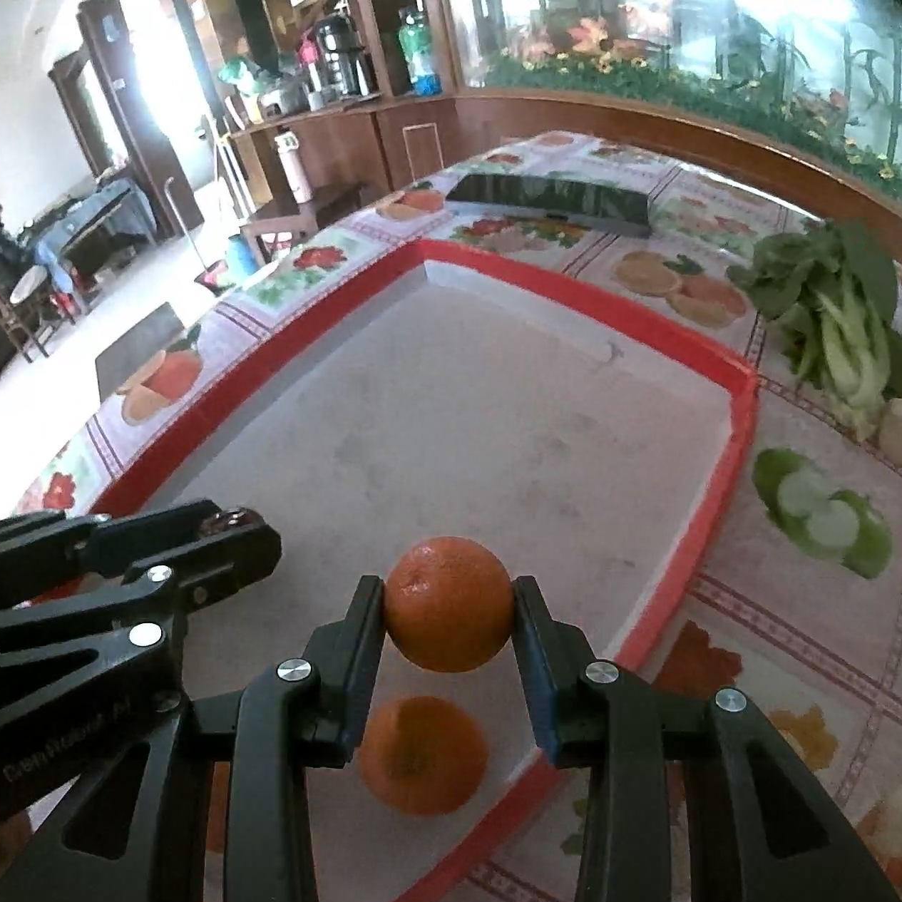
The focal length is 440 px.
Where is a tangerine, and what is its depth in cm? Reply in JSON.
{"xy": [447, 600], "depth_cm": 9.8}
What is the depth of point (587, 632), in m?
0.130
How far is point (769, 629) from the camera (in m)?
0.117
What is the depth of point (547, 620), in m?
0.094
